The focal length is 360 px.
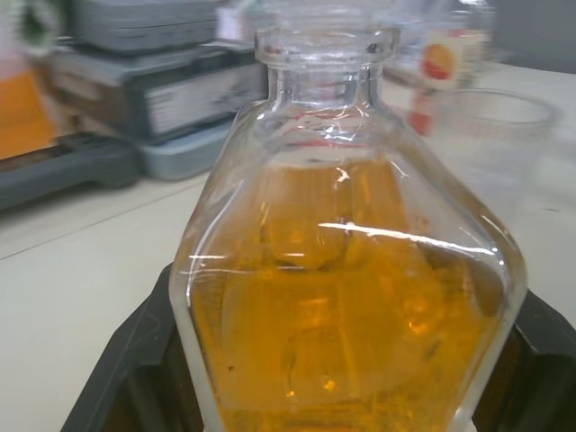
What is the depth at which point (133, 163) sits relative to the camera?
29.6cm

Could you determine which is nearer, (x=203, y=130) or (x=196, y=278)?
(x=196, y=278)

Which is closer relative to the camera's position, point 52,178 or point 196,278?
point 196,278

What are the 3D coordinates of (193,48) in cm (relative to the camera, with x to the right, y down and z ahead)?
(-8.9, -16.0, 34.2)

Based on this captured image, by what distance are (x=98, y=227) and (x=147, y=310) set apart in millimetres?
241

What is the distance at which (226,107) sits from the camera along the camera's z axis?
0.33m

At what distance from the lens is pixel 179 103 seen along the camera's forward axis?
11.75 inches

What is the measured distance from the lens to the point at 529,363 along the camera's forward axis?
5.6 cm

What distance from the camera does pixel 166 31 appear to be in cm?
31.7

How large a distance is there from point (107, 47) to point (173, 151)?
113mm

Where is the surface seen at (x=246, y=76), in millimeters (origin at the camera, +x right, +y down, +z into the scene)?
(-38, -132, 342)

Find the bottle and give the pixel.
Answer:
[346, 269]

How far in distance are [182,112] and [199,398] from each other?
0.28 metres

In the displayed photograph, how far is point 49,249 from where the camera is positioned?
0.25 metres

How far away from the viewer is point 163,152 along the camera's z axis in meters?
0.30

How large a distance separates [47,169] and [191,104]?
12.2cm

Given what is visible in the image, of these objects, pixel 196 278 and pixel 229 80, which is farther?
pixel 229 80

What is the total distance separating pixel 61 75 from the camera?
0.34m
